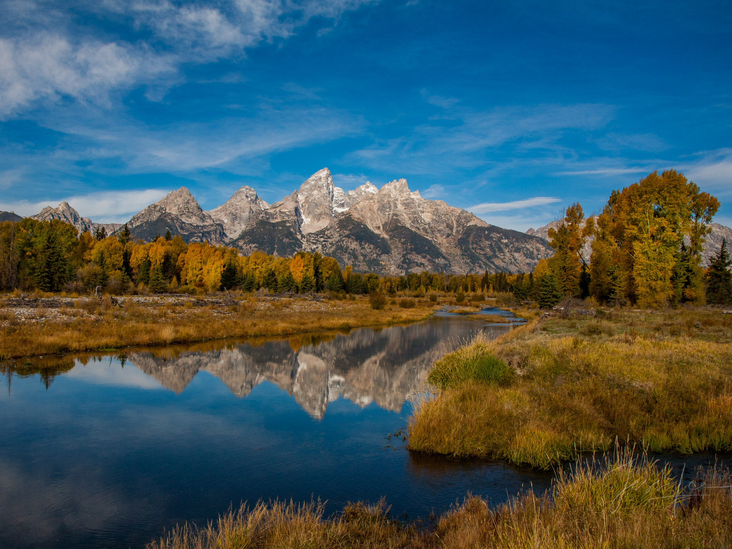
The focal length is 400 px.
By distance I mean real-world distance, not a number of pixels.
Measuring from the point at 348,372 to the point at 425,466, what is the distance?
11457 mm

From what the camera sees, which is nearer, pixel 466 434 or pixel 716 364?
pixel 466 434

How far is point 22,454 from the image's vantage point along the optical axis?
9.57 metres

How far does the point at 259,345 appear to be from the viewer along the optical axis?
27976mm

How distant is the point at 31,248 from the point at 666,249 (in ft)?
227

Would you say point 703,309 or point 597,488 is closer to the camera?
point 597,488

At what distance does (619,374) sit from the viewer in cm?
1249

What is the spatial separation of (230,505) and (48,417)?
8.71 meters

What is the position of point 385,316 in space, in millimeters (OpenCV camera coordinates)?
(2596, 5561, 51556)

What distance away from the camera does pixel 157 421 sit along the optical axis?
1246cm

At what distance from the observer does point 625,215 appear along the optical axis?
38.2 m

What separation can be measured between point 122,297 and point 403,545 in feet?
150

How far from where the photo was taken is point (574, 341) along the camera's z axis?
17.9 meters

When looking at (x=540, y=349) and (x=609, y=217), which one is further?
(x=609, y=217)

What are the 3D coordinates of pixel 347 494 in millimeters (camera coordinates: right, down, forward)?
(-359, 4321, 7809)

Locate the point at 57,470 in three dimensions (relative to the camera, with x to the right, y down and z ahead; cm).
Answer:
(-657, 419, 877)

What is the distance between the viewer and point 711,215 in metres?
35.7

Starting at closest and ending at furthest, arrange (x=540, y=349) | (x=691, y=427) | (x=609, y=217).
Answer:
(x=691, y=427)
(x=540, y=349)
(x=609, y=217)

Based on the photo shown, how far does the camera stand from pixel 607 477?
6205mm

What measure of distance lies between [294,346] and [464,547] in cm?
2428

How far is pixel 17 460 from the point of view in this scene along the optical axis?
362 inches

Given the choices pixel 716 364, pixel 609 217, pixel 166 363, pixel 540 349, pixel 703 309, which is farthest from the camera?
pixel 609 217

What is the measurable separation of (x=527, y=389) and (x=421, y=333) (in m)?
25.8
